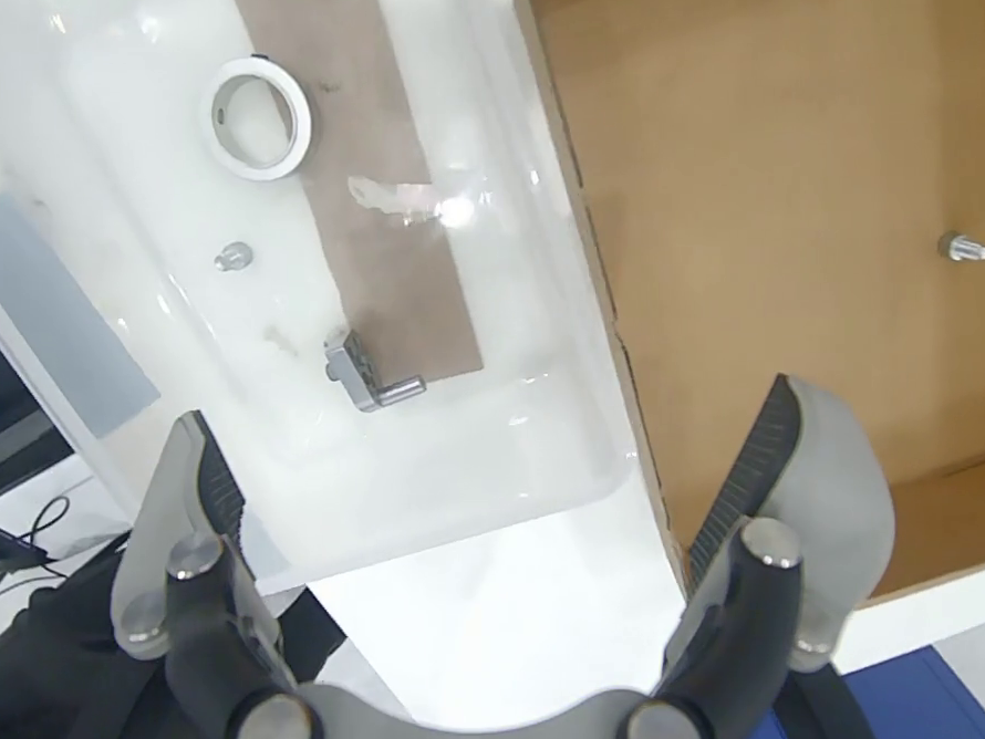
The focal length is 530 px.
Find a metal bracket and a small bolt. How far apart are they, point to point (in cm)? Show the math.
Metal bracket: pixel (363, 375), depth ≈ 26.5 cm
Small bolt: pixel (232, 257), depth ≈ 25.4 cm
Offset across the image ≈ 8.5 cm
Depth offset = 26.5 − 25.4 = 1.1 cm
Straight-line distance = √(offset across the image² + depth offset²) = √(8.5² + 1.1²) = 8.6 cm
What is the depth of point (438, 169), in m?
0.245
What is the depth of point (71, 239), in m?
0.216
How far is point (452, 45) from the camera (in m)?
0.226
